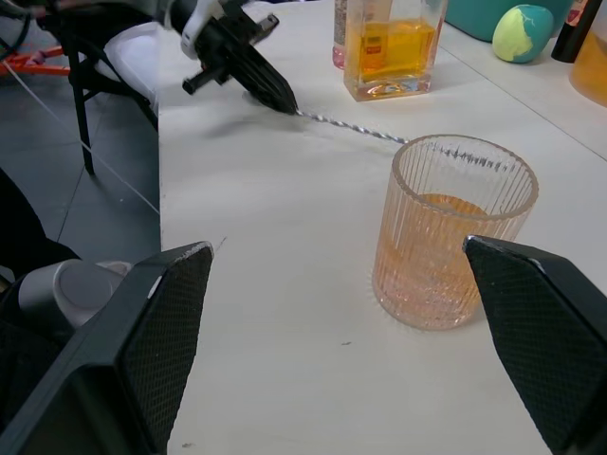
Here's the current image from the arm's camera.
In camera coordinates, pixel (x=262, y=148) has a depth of 345 mm.
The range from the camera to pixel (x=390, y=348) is 210 mm.
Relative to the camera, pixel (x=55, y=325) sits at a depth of 362 mm.
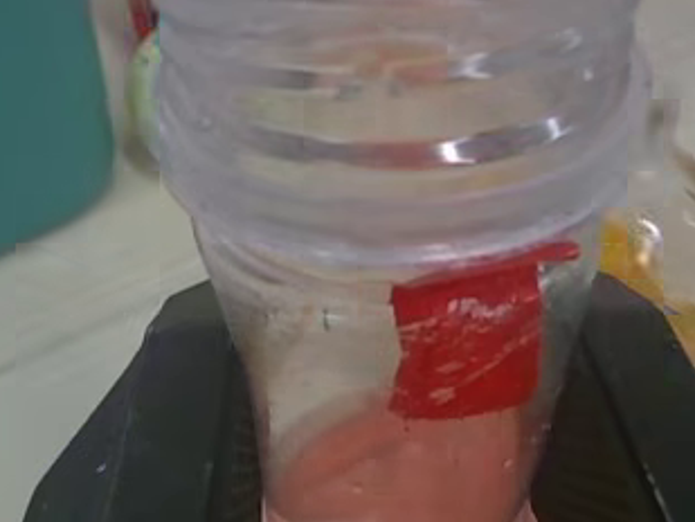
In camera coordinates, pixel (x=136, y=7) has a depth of 408 mm.
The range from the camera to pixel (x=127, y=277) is 363 mm.
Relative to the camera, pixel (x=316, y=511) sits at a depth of 79 mm.
